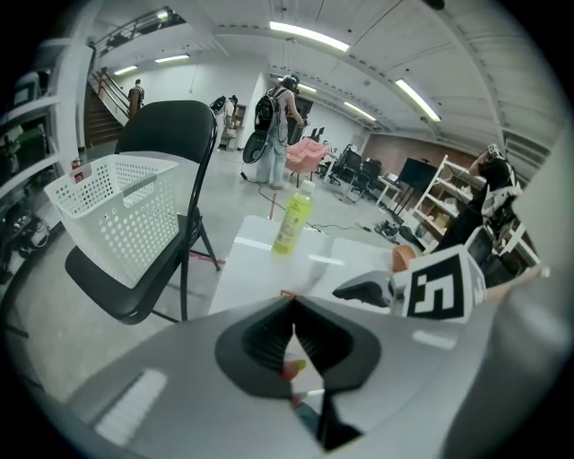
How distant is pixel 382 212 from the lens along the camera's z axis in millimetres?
3182

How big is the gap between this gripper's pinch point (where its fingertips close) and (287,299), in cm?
1.7

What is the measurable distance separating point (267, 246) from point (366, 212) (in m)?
2.701

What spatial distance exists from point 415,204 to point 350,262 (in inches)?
154.01

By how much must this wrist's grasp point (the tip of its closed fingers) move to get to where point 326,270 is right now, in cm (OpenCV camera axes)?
(10.0, 7.6, 29.9)

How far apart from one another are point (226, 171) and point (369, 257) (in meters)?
2.243

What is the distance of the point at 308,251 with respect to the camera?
1.481ft

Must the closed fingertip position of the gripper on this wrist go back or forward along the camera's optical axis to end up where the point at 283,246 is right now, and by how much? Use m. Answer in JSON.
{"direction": "forward", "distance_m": 0.264}

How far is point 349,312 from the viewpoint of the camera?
0.072 metres

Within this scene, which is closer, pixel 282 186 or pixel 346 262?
pixel 346 262

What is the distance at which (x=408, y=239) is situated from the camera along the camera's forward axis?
2.256 meters

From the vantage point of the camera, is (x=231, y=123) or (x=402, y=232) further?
(x=231, y=123)

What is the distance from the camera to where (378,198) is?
4.096 metres

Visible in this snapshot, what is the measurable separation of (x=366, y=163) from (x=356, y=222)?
274.5 cm

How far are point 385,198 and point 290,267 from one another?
476.0 centimetres

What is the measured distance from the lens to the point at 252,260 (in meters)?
0.350

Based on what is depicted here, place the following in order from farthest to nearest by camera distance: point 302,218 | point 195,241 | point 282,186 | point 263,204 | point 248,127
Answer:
1. point 248,127
2. point 282,186
3. point 263,204
4. point 195,241
5. point 302,218

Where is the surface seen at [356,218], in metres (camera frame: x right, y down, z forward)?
(1.073, -0.183, 2.113)

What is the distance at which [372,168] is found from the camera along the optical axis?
3476 mm

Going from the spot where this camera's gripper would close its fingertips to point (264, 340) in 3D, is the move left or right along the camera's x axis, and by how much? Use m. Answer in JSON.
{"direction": "left", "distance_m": 0.025}

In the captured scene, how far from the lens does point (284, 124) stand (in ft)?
4.855

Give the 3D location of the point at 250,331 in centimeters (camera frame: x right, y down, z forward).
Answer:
(-2.3, 5.8, 6.4)

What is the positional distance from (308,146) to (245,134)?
7.376 feet

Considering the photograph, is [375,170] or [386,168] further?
[386,168]

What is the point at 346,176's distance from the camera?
8.244 feet

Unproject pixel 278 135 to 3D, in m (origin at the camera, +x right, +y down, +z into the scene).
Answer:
(-0.173, -1.220, 1.549)

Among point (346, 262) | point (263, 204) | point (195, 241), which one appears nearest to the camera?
point (195, 241)
